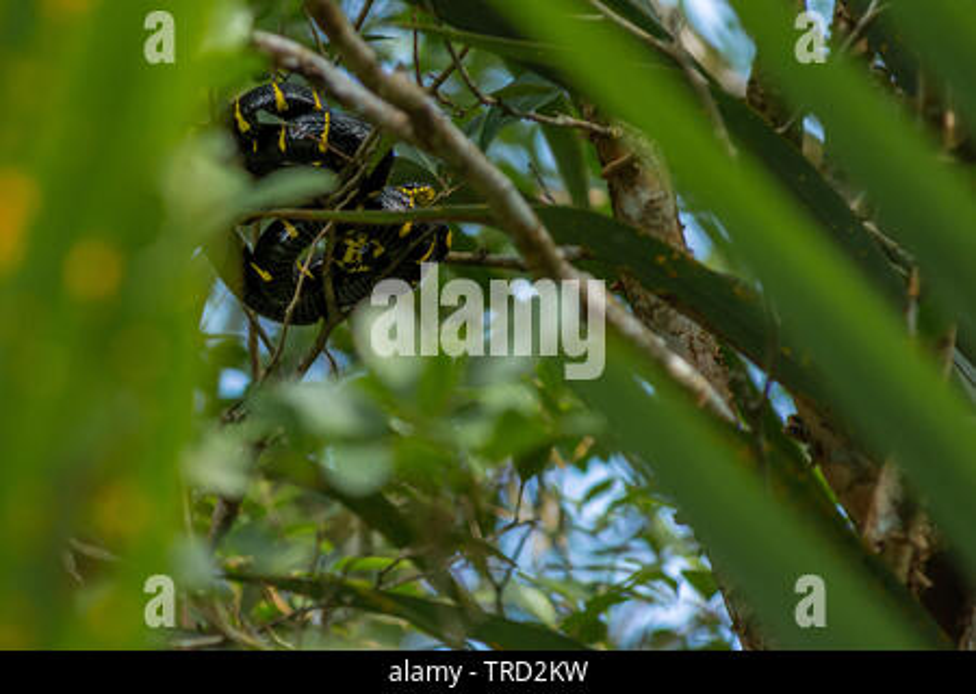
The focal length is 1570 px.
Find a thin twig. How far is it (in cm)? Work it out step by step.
Position in the image: (471, 165)
Endpoints: (254, 35), (732, 417)
Apparent size = √((732 − 254)² + (417 − 35)²) = 612 px
True size ≈ 42.0 cm
Depth = focal length × true size / apparent size = 1570 × 42.0 / 612 = 107.7 cm
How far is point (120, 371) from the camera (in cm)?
79.9
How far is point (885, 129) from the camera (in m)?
0.957
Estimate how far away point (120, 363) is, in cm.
80.0
